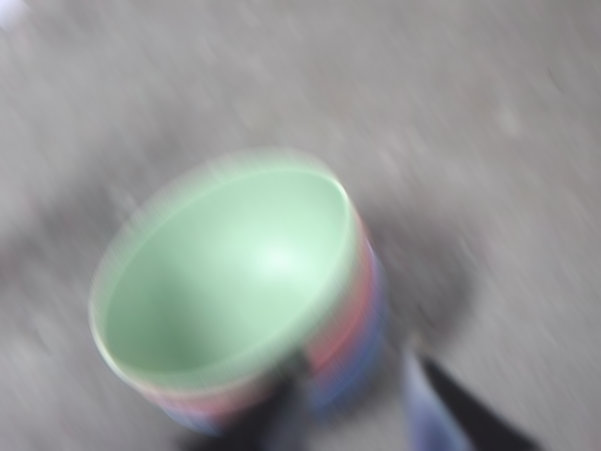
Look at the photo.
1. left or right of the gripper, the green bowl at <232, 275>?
Left
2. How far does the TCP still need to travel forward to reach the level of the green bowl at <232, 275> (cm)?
Roughly 23.6 cm
